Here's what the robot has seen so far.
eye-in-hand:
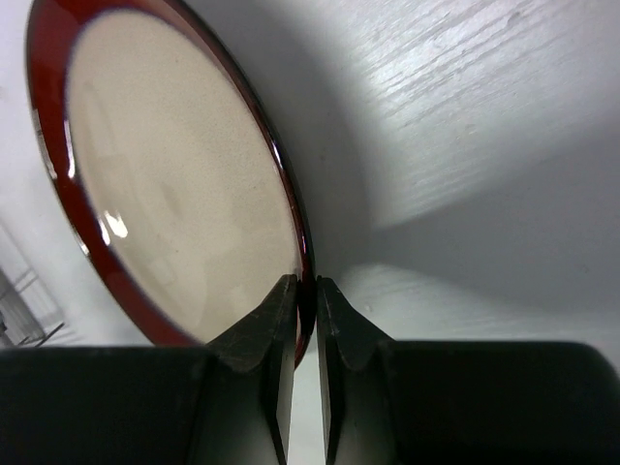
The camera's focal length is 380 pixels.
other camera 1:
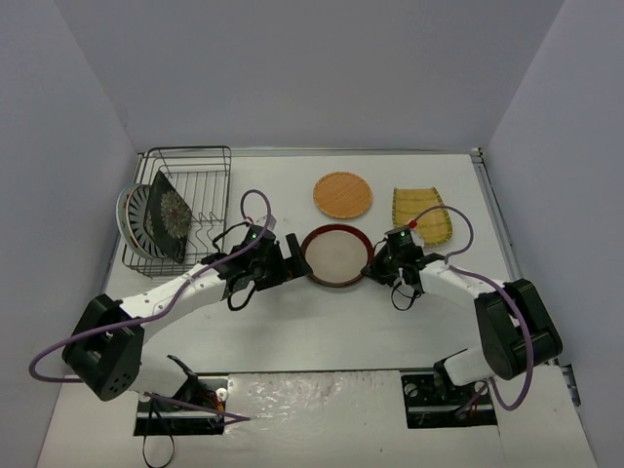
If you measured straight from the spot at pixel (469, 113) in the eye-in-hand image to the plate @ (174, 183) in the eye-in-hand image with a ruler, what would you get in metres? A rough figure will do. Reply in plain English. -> A straight line from the spot at pixel (469, 113) in the eye-in-hand image to the plate @ (174, 183) in the eye-in-hand image would be 0.13 metres long.
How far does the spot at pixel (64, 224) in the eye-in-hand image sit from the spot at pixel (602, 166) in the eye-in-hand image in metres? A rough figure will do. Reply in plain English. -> The spot at pixel (602, 166) in the eye-in-hand image and the spot at pixel (64, 224) in the eye-in-hand image are 0.34 metres apart.
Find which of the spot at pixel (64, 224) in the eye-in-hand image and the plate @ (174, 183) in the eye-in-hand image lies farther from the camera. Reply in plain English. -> Seen from the camera, of the spot at pixel (64, 224) in the eye-in-hand image and the plate @ (174, 183) in the eye-in-hand image the further one is the spot at pixel (64, 224) in the eye-in-hand image.
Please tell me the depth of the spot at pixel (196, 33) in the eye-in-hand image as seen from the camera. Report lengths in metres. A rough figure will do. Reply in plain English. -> The camera sees the spot at pixel (196, 33) in the eye-in-hand image at a depth of 0.14 metres.
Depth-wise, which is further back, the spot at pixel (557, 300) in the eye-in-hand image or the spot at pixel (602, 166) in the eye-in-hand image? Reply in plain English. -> Of the spot at pixel (557, 300) in the eye-in-hand image and the spot at pixel (602, 166) in the eye-in-hand image, the one sitting further away is the spot at pixel (557, 300) in the eye-in-hand image.
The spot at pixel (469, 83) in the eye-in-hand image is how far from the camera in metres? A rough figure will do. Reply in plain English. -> Measured from the camera, the spot at pixel (469, 83) in the eye-in-hand image is 0.11 metres away.
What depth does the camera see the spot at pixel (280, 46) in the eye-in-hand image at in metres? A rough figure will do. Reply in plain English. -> The camera is separated from the spot at pixel (280, 46) in the eye-in-hand image by 0.13 metres.
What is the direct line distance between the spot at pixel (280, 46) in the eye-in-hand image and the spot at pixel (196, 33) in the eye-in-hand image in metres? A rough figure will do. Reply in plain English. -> The spot at pixel (280, 46) in the eye-in-hand image and the spot at pixel (196, 33) in the eye-in-hand image are 0.03 metres apart.
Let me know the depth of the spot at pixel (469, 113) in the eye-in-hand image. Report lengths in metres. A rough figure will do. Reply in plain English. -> The depth of the spot at pixel (469, 113) in the eye-in-hand image is 0.11 metres.
